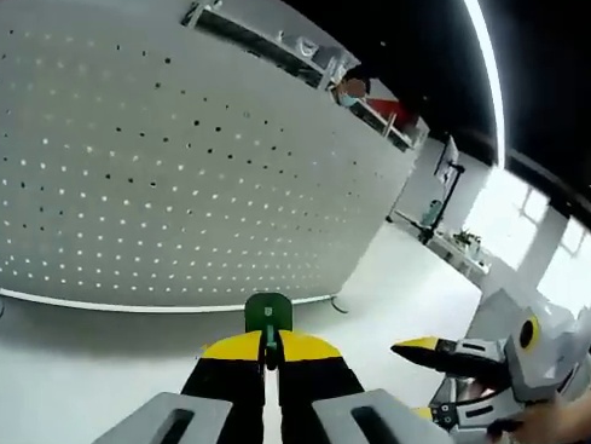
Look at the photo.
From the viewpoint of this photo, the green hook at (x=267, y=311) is 0.12 metres away.
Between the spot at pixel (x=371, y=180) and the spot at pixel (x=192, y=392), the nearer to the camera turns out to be the spot at pixel (x=192, y=392).
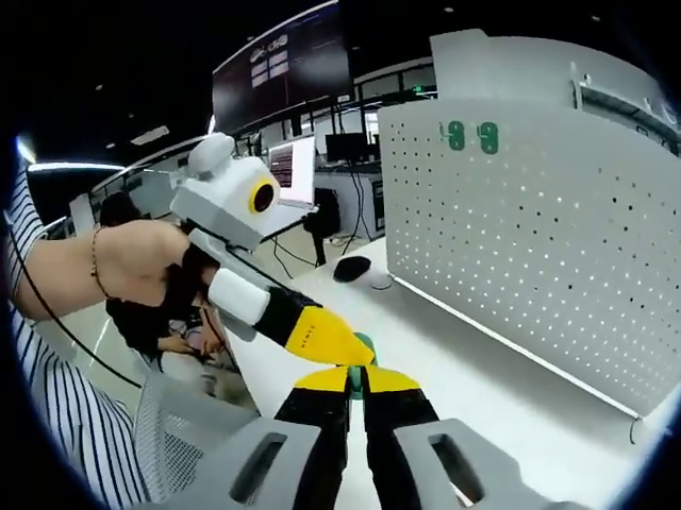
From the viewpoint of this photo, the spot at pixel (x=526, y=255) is 0.24 metres away.
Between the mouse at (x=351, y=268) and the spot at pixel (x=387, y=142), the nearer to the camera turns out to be the spot at pixel (x=387, y=142).
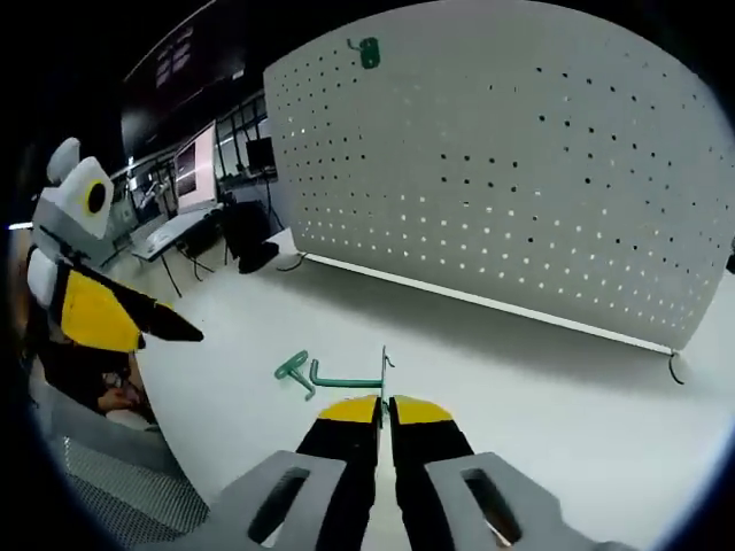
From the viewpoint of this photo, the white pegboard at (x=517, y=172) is 0.19 metres away.
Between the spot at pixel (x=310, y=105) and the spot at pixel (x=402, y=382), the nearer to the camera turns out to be the spot at pixel (x=402, y=382).
